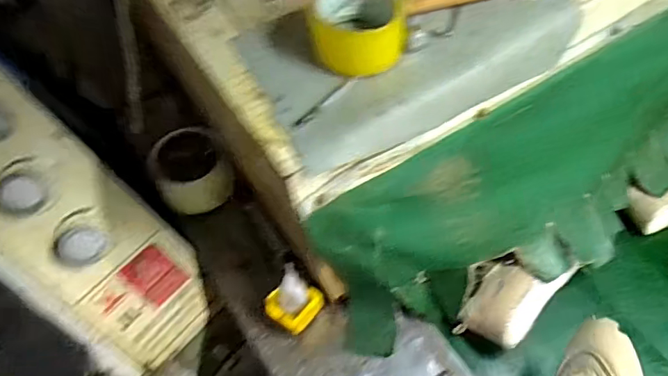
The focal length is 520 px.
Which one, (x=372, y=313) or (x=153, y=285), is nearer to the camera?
(x=372, y=313)

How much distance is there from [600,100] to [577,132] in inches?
2.09

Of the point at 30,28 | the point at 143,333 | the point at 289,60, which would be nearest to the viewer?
the point at 289,60

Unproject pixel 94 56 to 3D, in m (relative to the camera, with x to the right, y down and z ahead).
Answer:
(-0.614, -0.336, 1.458)

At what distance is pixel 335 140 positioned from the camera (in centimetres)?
49.6

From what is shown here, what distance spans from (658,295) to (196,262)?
29.21 inches

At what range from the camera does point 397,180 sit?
572 mm

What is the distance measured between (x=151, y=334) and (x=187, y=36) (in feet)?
1.509

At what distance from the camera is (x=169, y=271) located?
0.841 metres

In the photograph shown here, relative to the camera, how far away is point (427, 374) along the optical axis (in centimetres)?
69.5

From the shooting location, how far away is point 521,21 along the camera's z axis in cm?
54.9

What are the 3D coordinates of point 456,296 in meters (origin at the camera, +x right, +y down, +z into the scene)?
(0.182, 0.161, 0.738)

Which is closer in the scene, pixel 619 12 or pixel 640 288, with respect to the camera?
pixel 619 12

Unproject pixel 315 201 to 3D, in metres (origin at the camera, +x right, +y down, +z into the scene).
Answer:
(-0.017, 0.014, 0.532)

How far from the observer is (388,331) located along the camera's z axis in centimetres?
72.5

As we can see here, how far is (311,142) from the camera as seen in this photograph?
1.622 feet

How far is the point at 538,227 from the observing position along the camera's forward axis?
2.313 ft

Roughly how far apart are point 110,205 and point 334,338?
386mm

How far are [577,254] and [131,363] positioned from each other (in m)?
0.679

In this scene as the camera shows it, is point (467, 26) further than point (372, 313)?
No

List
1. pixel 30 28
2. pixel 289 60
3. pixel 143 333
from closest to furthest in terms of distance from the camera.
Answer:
pixel 289 60 < pixel 143 333 < pixel 30 28

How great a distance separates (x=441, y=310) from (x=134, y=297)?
18.45 inches

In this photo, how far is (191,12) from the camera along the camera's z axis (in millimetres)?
616
